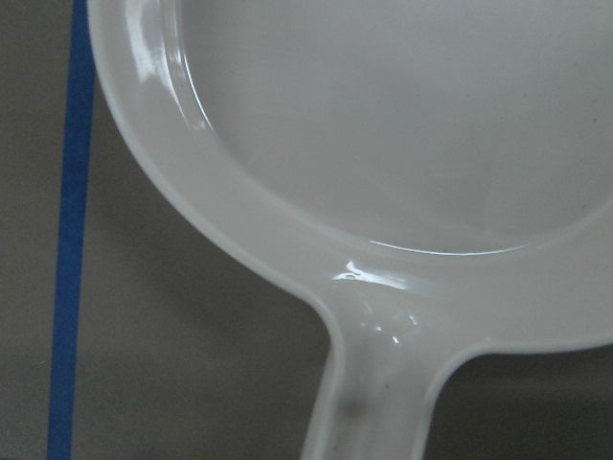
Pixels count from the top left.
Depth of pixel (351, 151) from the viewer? 174 millimetres
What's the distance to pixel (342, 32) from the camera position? 168 millimetres
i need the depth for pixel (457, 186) 177 millimetres
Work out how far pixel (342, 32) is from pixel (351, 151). 45 millimetres
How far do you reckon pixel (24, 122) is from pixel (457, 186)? 172 millimetres
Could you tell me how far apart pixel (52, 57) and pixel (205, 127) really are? 63 millimetres
